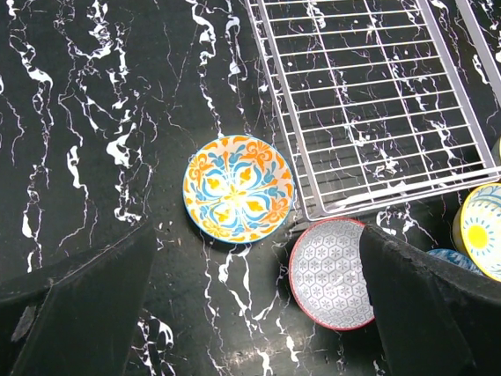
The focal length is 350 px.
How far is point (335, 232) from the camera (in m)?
0.404
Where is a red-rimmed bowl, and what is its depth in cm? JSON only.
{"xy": [328, 285], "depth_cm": 40.7}
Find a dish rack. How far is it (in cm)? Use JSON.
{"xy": [381, 129], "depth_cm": 48.5}
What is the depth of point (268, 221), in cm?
38.4
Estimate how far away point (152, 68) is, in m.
0.452
